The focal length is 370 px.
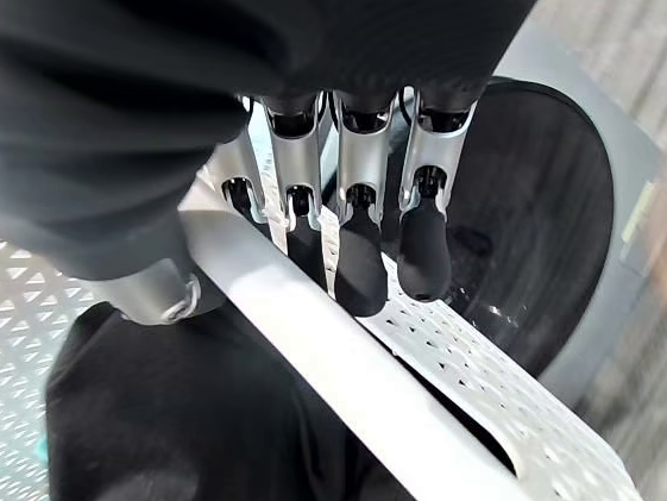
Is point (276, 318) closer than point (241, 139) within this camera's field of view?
Yes

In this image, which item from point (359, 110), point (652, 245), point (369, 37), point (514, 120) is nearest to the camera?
point (369, 37)

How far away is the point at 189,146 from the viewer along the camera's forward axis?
0.07 meters

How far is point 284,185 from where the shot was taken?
152mm

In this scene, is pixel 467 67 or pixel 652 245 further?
pixel 652 245

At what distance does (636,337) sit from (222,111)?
83.6 centimetres

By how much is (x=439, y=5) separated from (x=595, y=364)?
2.585 ft

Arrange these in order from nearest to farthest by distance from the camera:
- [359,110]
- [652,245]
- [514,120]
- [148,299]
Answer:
1. [148,299]
2. [359,110]
3. [514,120]
4. [652,245]

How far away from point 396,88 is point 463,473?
0.09 metres

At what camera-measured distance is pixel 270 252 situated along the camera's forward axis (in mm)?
112

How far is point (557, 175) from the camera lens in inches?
18.92

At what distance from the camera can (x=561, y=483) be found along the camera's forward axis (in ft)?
0.42

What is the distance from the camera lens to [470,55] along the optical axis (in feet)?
0.26

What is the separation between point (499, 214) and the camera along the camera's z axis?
475 millimetres

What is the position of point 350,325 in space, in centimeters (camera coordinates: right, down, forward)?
(0.5, 2.1, 10.4)

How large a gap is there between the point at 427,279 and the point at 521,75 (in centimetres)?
40.1

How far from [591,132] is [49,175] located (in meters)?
0.56

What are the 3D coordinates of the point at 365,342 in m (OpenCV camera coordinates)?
(0.009, 0.025, 0.102)

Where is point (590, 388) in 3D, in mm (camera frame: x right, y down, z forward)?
(475, 256, 686)

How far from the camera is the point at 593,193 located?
1.689 ft

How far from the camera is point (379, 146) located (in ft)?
0.47

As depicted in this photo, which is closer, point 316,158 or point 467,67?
point 467,67

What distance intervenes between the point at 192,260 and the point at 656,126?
0.92 m
